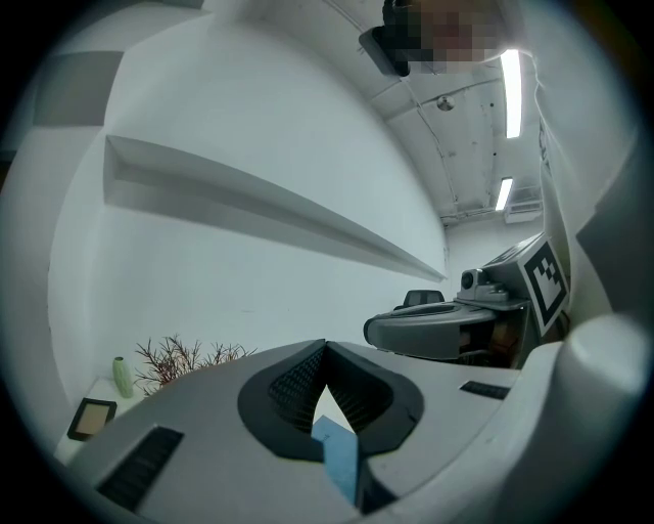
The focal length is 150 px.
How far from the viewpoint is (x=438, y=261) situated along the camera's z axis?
2.63 metres

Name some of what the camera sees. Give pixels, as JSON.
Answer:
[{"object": "blue notebook", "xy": [338, 450]}, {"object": "green vase", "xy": [122, 377]}]

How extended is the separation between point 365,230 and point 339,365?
826 mm

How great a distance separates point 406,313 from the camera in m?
0.14

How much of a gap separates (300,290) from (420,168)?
2.90 m

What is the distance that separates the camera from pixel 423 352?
0.09 metres

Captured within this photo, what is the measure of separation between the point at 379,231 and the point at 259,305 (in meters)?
0.77

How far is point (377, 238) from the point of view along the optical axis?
38.11 inches

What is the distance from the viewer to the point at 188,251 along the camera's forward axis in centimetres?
39.1

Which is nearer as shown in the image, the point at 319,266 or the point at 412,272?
the point at 319,266

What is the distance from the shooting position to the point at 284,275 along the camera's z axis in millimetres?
627

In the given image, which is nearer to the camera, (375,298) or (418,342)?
(418,342)

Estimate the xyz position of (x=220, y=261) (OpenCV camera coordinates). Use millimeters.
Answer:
(-361, -2, 461)

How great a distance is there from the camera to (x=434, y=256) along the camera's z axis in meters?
2.29

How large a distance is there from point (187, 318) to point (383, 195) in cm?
125.2

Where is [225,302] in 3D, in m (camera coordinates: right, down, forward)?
(-0.346, 0.138, 0.461)

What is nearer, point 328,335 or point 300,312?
point 300,312

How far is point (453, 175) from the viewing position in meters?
2.32
